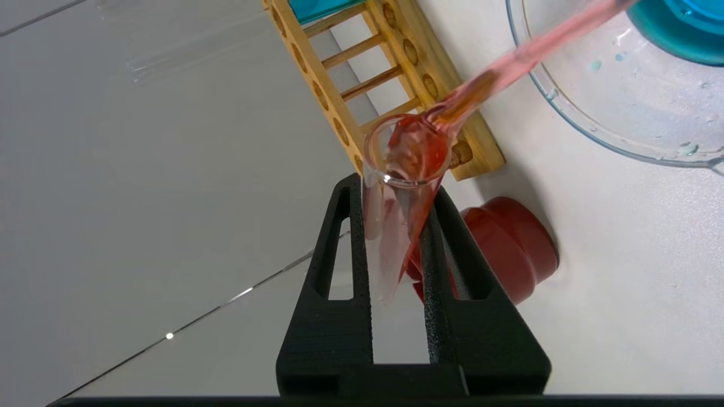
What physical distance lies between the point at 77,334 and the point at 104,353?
0.123 feet

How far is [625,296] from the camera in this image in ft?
0.695

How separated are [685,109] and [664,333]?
14.8cm

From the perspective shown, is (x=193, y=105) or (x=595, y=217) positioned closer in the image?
(x=595, y=217)

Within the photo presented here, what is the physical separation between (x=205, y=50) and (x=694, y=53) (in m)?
0.472

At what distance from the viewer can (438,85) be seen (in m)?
0.256

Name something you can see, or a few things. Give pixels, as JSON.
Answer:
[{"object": "thin reddish stream", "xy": [497, 68]}, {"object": "container", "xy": [568, 115]}]

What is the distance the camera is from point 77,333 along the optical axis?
1.399 feet

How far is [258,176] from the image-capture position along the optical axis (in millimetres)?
454

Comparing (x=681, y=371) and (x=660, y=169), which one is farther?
(x=681, y=371)

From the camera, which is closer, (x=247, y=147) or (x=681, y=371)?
(x=681, y=371)

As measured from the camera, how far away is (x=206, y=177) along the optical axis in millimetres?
447

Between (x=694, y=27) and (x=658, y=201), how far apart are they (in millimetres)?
77

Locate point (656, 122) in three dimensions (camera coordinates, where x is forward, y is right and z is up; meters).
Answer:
(0.117, 0.097, 0.025)

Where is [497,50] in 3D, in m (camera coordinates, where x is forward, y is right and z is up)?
(0.203, 0.078, 0.084)

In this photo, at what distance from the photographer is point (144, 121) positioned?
1.444ft

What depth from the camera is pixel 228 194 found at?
450 mm

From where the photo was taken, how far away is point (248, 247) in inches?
17.73
